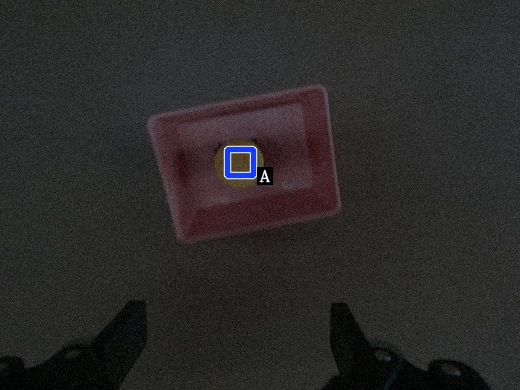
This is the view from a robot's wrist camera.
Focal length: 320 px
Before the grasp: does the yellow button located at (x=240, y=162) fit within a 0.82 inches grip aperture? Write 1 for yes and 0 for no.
0
